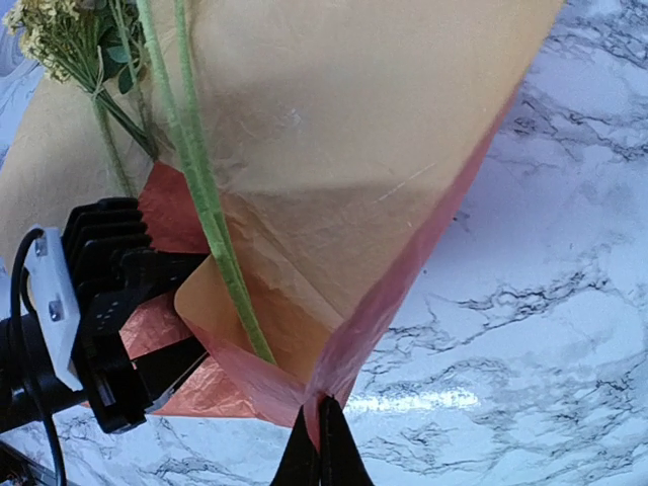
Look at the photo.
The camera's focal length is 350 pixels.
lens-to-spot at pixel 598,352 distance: 0.16 m
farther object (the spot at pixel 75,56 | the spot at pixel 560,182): The spot at pixel 75,56
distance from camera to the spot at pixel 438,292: 0.19 m
